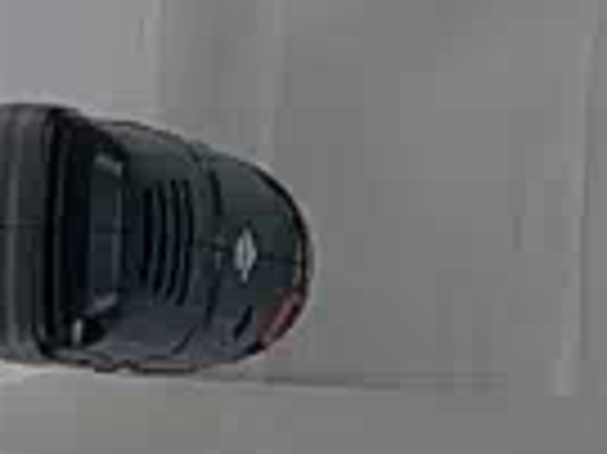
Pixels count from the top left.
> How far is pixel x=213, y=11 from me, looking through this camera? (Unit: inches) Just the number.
36.9
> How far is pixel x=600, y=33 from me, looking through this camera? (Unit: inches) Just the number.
36.5
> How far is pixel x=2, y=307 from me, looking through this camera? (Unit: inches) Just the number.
5.8
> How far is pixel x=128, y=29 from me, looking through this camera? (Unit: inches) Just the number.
32.4
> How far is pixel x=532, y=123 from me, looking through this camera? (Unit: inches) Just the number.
36.2
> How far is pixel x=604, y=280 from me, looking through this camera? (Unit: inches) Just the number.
35.6
